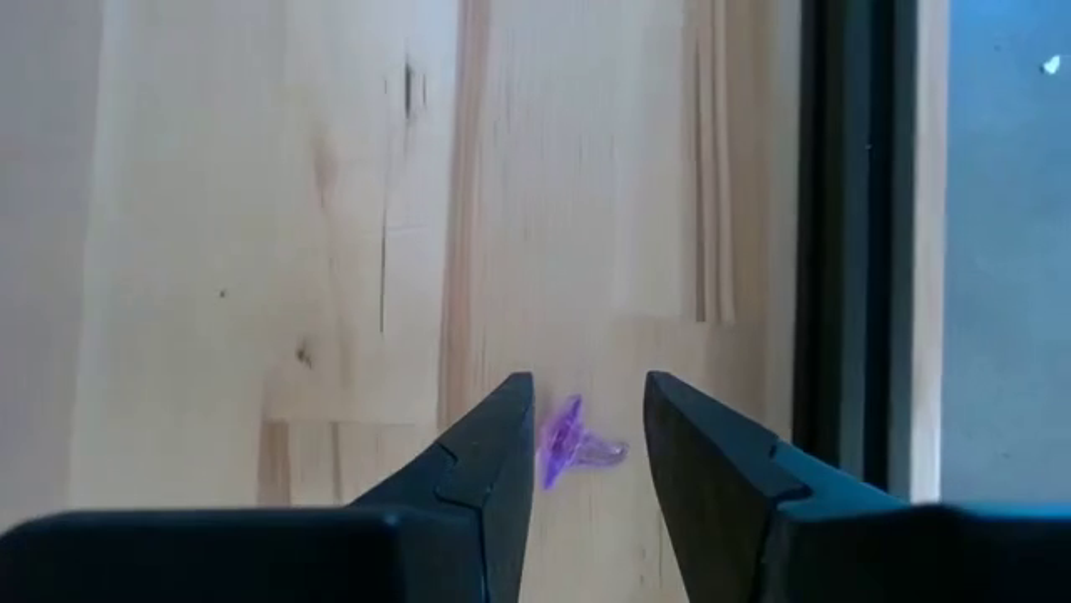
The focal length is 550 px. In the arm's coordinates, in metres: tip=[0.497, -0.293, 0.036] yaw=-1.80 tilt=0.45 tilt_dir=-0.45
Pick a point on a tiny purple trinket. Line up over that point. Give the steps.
Tiny purple trinket: at (569, 449)
Spot straight below the gripper: (572, 382)
Gap right in the image ≈ 0.000 m
Gap up in the image ≈ -0.016 m
Image right, in the arm's axes = (cos(yaw), sin(yaw)) = (cos(-1.80), sin(-1.80)) = (-0.227, -0.974)
Image up, in the arm's axes = (-sin(yaw), cos(yaw)) = (0.974, -0.227)
Move = gap right × image right + gap up × image up = 0.000 × (-0.227, -0.974) + (-0.016) × (0.974, -0.227) = (-0.016, 0.004) m
Target = tip + move = (0.497, -0.293) + (-0.016, 0.004) = (0.481, -0.289) m
Length of the move = √((-0.016)² + 0.004²) = 0.016 m
Lined up before the move (within 0.02 m)? 0.016 < 0.02, so yes
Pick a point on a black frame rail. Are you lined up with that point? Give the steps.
Black frame rail: at (854, 235)
Spot straight below the gripper: (572, 382)
Gap right in the image ≈ 0.074 m
Gap up in the image ≈ 0.039 m
Image right, in the arm's axes = (cos(yaw), sin(yaw)) = (cos(-1.80), sin(-1.80)) = (-0.227, -0.974)
Image up, in the arm's axes = (-sin(yaw), cos(yaw)) = (0.974, -0.227)
Move = gap right × image right + gap up × image up = 0.074 × (-0.227, -0.974) + 0.039 × (0.974, -0.227) = (0.021, -0.081) m
Target = tip + move = (0.497, -0.293) + (0.021, -0.081) = (0.518, -0.374) m
Length of the move = √(0.021² + (-0.081)²) = 0.084 m
Lined up (within 0.02 m)? 0.084 ≥ 0.02, so no
